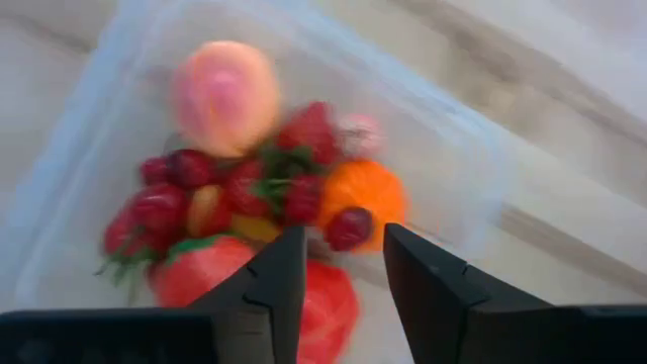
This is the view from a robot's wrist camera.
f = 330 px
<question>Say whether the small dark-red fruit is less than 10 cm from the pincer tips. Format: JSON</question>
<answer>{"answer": true}</answer>
